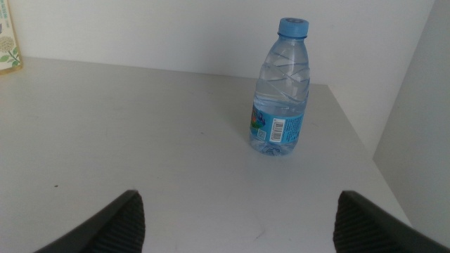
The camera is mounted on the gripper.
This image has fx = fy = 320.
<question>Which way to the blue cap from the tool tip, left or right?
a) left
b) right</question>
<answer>b</answer>
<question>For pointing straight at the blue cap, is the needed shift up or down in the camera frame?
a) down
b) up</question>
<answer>b</answer>
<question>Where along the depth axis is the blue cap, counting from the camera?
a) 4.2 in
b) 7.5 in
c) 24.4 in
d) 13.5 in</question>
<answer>d</answer>
